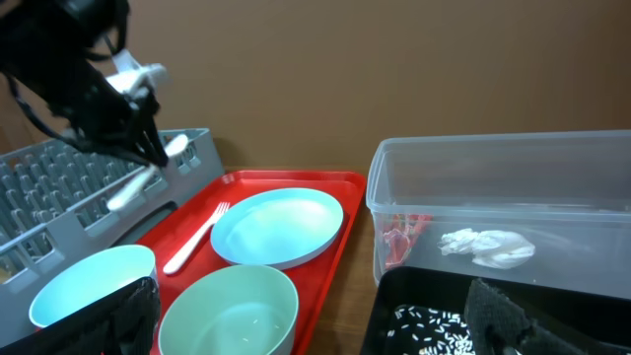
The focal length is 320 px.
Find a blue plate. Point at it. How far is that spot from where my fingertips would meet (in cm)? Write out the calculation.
Where the fingertips would meet: pixel (311, 294), depth ≈ 9.5 cm
Blue plate: pixel (277, 230), depth ≈ 45.6 cm
Forward = object depth - fingertip depth = 45.6 - 9.5 = 36.1 cm
Right of the fingertips ≈ -4.9 cm
Down from the fingertips ≈ 4.1 cm
Distance = sqrt(forward^2 + right^2 + down^2) = sqrt(36.1^2 + (-4.9)^2 + 4.1^2) = 36.7 cm
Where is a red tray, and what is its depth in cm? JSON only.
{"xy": [238, 185], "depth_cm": 61.4}
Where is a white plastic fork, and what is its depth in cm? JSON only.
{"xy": [172, 267], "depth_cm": 40.8}
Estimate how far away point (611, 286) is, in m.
0.264
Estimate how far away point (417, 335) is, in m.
0.281
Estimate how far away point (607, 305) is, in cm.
24.3
